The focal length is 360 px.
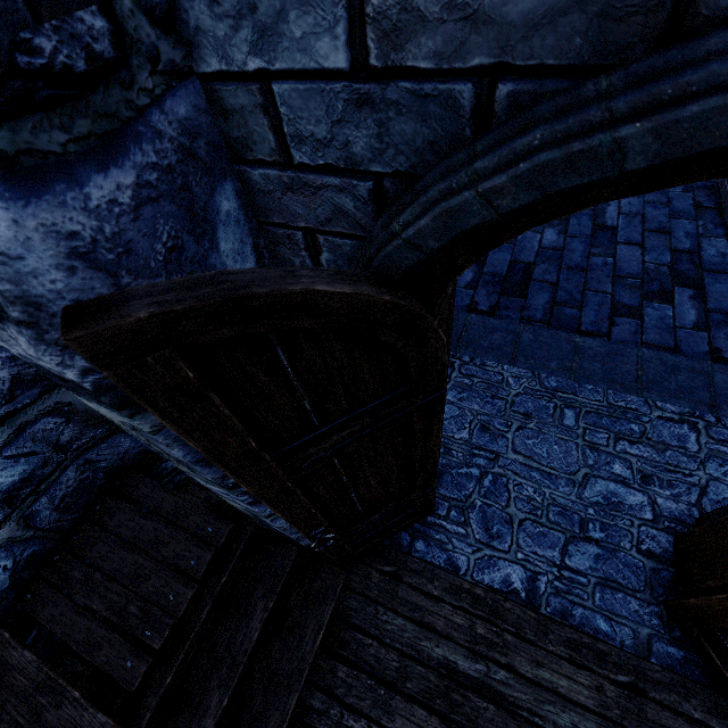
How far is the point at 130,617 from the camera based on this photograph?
7.06 feet

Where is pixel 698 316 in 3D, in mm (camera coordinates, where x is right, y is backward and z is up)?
(3370, -3662, 475)

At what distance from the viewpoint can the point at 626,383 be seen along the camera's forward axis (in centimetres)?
327

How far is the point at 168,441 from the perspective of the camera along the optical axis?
1165 mm

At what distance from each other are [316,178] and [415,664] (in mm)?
2811

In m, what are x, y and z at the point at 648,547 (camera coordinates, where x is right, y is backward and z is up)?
(1.99, -2.54, -1.28)

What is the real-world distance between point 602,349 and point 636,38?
3550 mm

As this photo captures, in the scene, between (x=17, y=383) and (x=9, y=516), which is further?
(x=9, y=516)

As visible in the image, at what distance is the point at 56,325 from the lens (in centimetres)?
76

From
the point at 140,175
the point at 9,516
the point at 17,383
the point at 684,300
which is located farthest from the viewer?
the point at 684,300

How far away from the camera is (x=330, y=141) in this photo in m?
0.84

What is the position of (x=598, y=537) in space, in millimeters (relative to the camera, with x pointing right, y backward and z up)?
(1688, -2615, -1246)

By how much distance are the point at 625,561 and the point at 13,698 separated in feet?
12.3

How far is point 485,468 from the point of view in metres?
3.01

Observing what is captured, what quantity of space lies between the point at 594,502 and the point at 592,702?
1.19 metres

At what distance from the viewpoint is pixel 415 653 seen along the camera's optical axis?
2359 millimetres

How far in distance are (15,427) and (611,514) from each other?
394 cm

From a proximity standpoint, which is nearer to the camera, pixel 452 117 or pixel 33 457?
pixel 452 117

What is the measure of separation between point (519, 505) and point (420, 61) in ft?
9.57

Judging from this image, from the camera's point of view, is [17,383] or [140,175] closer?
[140,175]

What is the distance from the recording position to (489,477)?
296cm

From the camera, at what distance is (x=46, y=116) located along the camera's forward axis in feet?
2.04

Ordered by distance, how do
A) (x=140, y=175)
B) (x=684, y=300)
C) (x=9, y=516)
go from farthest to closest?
1. (x=684, y=300)
2. (x=9, y=516)
3. (x=140, y=175)
